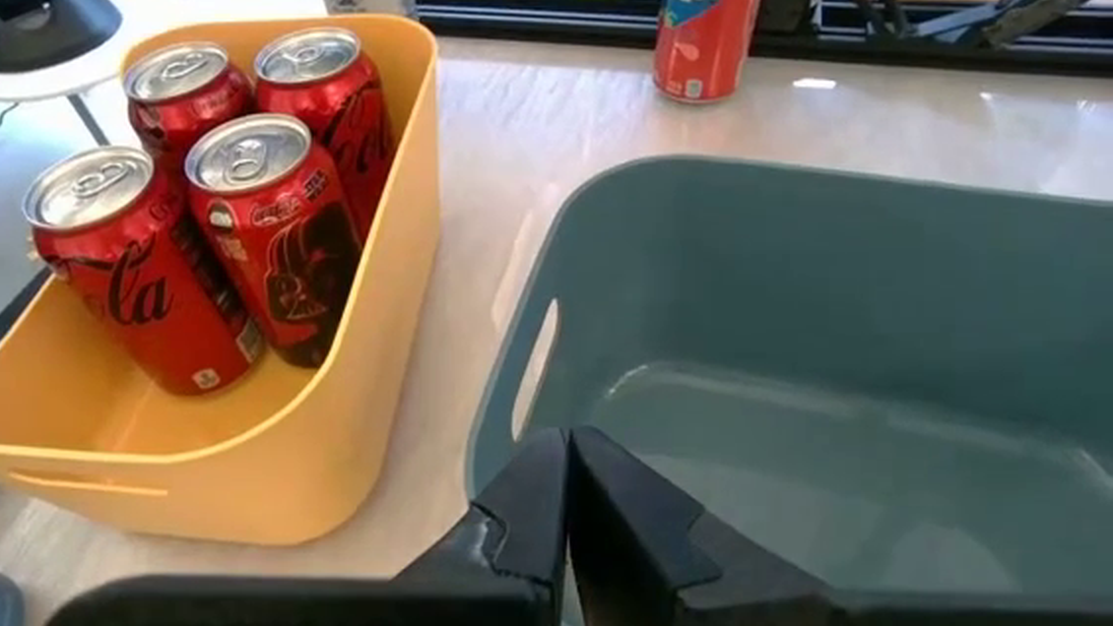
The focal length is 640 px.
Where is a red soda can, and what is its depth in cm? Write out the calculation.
Position in the image: (708, 14)
Edges: (659, 38), (747, 46)
Apparent size = √((747 − 659)² + (46 − 38)²) = 88 px
Real size ≈ 6.0 cm
Depth = focal length × real size / apparent size = 640 × 6.0 / 88 = 43.6 cm
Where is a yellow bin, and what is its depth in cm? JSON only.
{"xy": [243, 465], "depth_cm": 20.3}
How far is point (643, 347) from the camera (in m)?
0.319
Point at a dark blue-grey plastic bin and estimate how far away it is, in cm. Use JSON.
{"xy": [834, 337], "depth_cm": 28.5}
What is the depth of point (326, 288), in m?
0.303
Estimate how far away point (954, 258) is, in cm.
24.3
